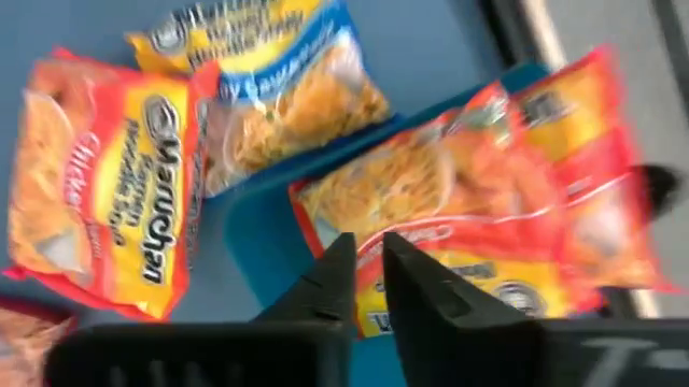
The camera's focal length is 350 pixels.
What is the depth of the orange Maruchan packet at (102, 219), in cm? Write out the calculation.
Actual size ~ 13.1 cm
Edge pixels: (91, 306), (123, 69)
Apparent size = sqrt((123 - 91)**2 + (306 - 69)**2) = 239 px
Depth = focal length * actual size / apparent size = 350 * 13.1 / 239 = 19.2 cm
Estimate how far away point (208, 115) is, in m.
0.184
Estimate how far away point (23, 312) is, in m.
0.207
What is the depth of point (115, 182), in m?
0.181
